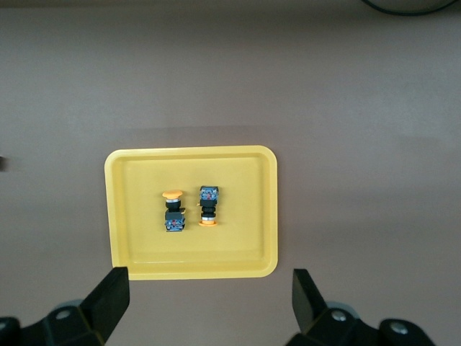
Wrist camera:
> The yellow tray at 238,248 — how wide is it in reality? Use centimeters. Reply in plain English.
Measured across, the yellow tray at 238,248 comes to 33 centimeters.
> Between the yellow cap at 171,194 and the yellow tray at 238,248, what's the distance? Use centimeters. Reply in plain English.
The estimated distance from the yellow tray at 238,248 to the yellow cap at 171,194 is 18 centimeters.
